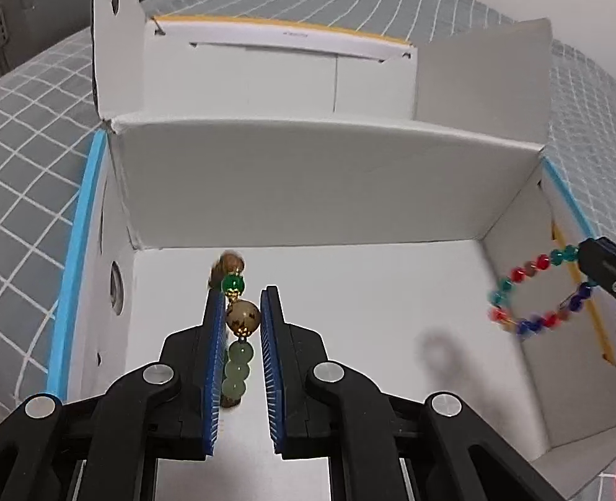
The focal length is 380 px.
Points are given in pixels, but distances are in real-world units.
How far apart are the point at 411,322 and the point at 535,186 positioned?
15.7cm

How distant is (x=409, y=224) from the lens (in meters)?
0.314

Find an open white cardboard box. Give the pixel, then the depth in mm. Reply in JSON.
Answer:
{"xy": [325, 190], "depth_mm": 258}

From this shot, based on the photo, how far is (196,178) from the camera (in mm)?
223

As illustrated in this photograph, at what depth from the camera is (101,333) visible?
0.169 m

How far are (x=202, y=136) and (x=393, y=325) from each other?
0.194 metres

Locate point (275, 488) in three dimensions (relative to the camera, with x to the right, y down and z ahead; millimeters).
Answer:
(-13, 146, 200)

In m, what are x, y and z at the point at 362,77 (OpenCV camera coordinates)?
(0.073, -0.209, 0.432)

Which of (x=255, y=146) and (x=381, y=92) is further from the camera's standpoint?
(x=381, y=92)

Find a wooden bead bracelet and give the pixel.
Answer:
[242, 320]

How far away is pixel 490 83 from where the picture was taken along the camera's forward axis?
0.328 metres

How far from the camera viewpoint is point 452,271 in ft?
1.082

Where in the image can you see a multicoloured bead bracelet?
(538, 292)

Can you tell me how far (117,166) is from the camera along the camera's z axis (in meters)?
0.199

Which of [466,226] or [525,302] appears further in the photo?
[466,226]

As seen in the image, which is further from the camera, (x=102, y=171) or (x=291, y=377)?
(x=102, y=171)

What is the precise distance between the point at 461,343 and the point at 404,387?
6.7 centimetres

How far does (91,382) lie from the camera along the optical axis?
5.55 inches

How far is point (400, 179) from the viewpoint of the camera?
0.264m

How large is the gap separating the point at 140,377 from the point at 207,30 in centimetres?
40.3
